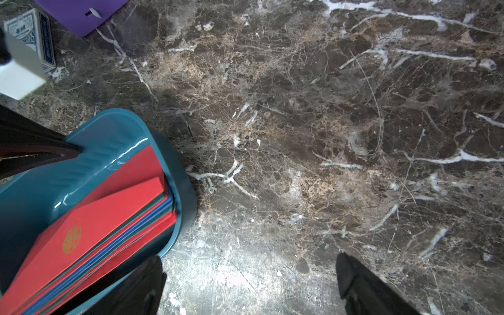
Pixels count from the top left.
the box at (x=41, y=185) distance (gripper tips)	12.1 inches
